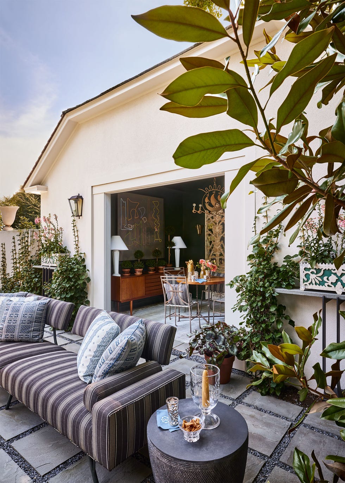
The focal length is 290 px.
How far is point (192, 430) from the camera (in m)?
1.46
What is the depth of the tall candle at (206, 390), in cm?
158.9
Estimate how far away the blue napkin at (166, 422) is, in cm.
162.9
